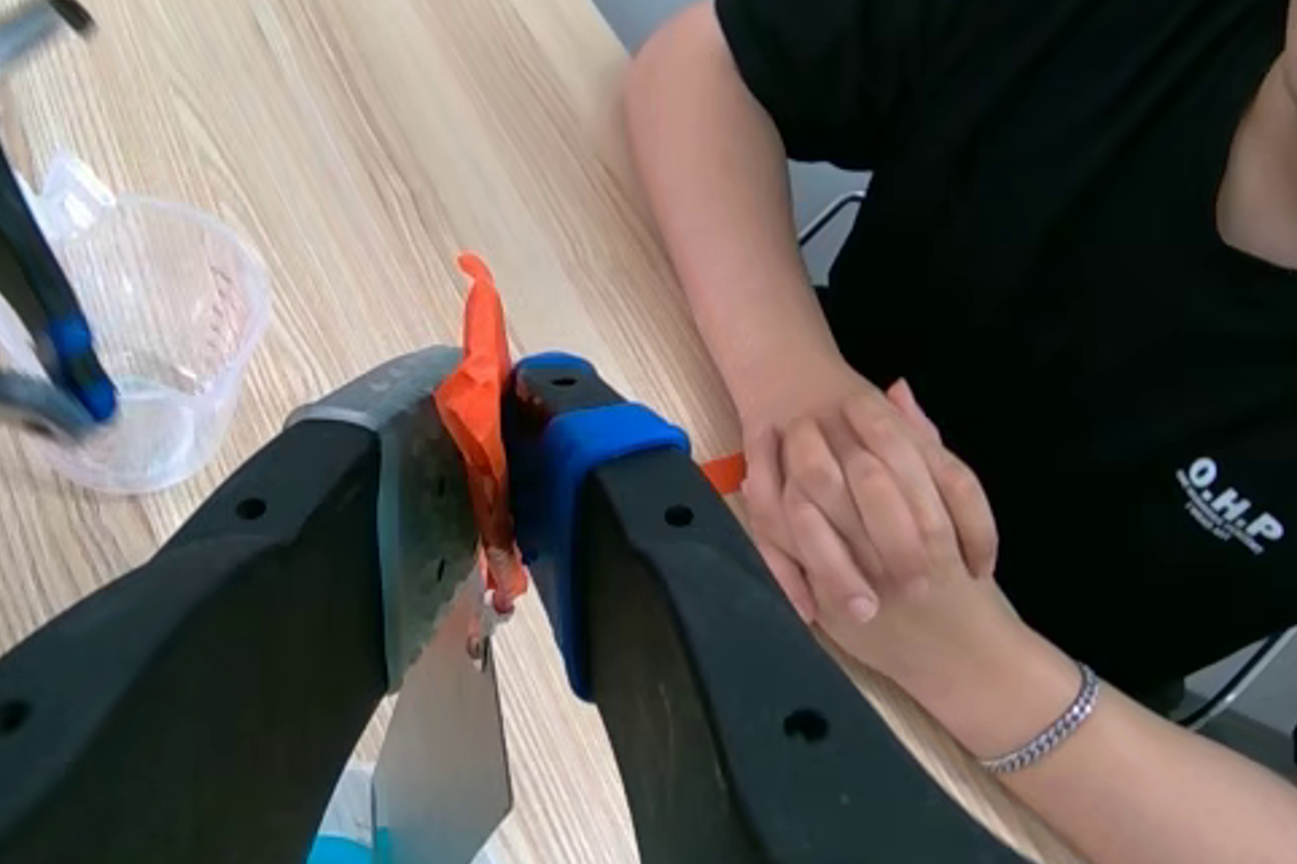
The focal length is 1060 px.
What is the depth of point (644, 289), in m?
0.60
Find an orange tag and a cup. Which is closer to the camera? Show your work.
Orange tag: pixel (469, 399), depth ≈ 11.5 cm
Cup: pixel (170, 286), depth ≈ 42.2 cm
Depths: 11.5 < 42.2
Closer to the camera: orange tag
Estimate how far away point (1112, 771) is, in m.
0.46
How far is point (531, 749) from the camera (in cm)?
41.8
